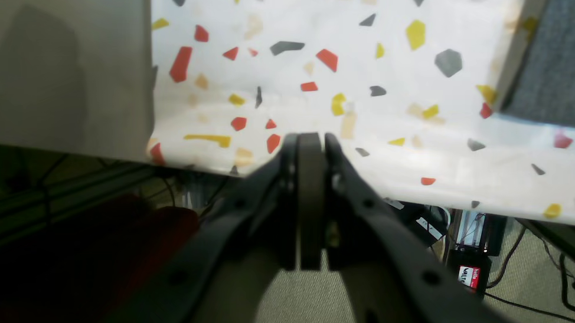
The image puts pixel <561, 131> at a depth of 165 mm.
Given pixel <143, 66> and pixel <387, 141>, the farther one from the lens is pixel <143, 66>.
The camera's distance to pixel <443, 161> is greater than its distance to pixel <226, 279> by 104 mm.
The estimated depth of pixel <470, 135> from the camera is 174 mm.
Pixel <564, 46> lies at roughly 154 mm from the camera.
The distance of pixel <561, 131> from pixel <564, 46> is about 44 mm.
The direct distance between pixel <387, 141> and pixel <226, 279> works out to 137 mm.
